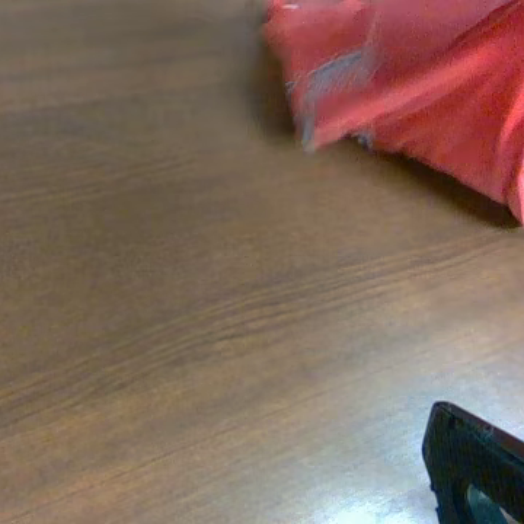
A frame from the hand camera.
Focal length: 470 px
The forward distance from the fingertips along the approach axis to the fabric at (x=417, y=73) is 399 mm.
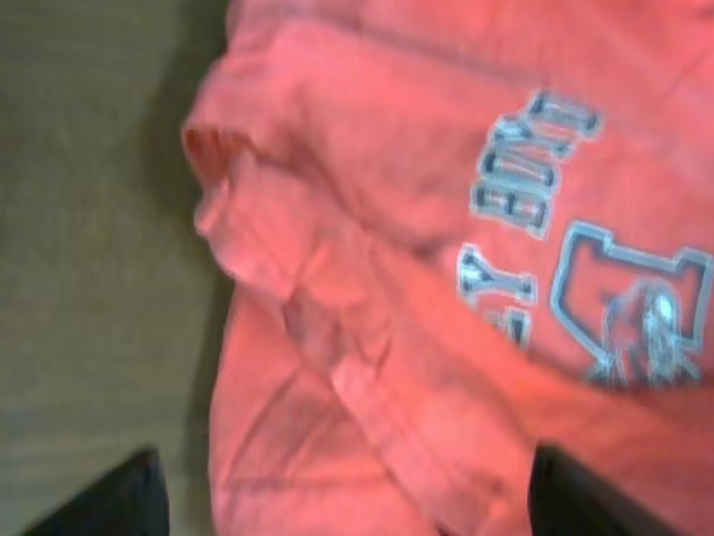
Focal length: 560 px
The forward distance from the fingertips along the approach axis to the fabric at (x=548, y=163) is 219 mm.
